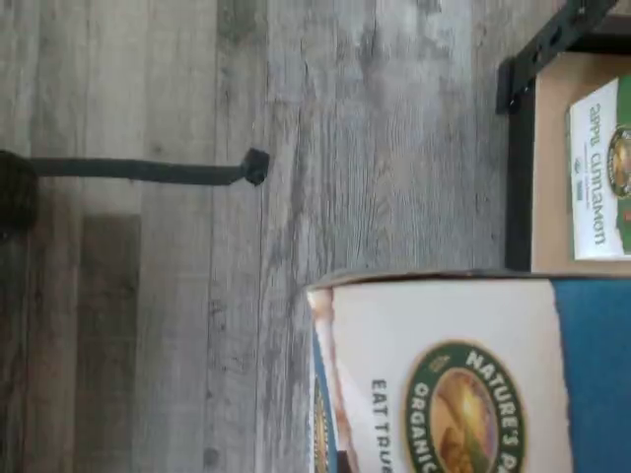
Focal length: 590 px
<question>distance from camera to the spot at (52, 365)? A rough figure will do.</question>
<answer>Close to 551 millimetres.</answer>
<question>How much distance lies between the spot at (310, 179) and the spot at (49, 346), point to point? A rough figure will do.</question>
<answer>I'd say 286 millimetres.</answer>
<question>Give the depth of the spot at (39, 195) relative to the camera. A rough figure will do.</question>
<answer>Around 563 millimetres.</answer>
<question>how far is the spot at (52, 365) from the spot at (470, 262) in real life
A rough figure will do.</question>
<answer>Estimated: 401 millimetres.</answer>
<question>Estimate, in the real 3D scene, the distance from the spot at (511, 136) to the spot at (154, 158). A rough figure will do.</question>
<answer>338 millimetres</answer>
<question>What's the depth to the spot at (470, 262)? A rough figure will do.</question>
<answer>It's roughly 566 millimetres from the lens.</answer>
